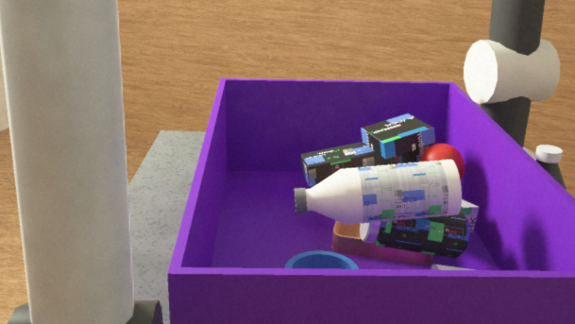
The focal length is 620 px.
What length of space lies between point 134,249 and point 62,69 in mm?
545

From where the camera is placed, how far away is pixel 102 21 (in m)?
0.359

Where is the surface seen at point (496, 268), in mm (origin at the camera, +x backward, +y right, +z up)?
(-837, 277, -142)

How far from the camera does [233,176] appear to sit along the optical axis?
42.95 inches

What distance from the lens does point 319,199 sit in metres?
0.732

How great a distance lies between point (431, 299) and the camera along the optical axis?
520 millimetres

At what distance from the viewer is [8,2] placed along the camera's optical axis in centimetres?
34.3

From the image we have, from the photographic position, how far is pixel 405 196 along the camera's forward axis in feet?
2.354

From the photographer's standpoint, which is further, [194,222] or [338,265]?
[338,265]

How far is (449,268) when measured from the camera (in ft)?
2.350

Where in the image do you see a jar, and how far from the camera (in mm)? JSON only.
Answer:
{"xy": [421, 234], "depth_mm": 775}

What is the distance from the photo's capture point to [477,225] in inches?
36.35

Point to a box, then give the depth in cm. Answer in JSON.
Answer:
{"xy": [397, 135], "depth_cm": 90.7}

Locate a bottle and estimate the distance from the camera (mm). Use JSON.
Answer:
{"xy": [385, 193], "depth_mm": 717}

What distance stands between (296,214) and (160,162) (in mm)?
320

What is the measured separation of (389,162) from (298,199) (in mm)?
258

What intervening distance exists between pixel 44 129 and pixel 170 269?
18.8 centimetres

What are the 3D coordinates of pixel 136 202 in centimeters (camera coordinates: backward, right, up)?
(-99.3, -24.1, -6.5)
